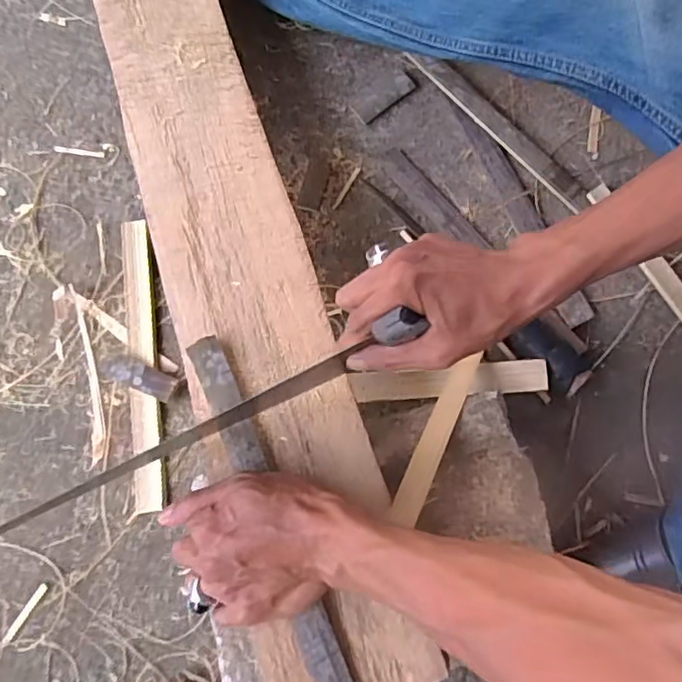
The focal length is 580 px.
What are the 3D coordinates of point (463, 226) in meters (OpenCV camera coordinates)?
(0.136, -0.127, 0.613)

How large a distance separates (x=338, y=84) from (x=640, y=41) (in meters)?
0.356

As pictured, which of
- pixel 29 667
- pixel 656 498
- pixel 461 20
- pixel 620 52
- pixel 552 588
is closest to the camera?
pixel 552 588

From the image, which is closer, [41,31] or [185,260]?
[185,260]

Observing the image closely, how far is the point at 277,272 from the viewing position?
0.508 meters

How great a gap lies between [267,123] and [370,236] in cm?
18.3

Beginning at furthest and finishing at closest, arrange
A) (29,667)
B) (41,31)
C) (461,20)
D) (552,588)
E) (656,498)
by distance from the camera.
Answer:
(41,31) > (29,667) > (656,498) > (461,20) > (552,588)

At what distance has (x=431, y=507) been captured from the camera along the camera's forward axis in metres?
0.511

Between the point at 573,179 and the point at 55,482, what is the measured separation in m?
0.629

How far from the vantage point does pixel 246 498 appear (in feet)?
1.410

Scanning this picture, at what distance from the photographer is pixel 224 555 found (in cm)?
42.5

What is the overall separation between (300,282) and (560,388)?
0.263 m

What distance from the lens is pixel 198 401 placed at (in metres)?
0.496

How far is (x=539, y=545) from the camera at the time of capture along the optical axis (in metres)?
0.492

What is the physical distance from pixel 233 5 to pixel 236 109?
8.43 inches

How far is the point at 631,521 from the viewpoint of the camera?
565 millimetres

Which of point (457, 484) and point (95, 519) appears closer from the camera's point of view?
point (457, 484)

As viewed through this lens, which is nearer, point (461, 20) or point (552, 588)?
point (552, 588)

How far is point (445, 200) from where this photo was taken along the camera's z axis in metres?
0.623

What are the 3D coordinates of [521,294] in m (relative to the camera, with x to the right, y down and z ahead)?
(0.116, -0.030, 0.357)

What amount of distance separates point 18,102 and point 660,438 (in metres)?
0.810

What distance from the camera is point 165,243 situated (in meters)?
0.529

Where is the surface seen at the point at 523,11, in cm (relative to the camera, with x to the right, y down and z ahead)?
(15.5, -27.9, 44.7)
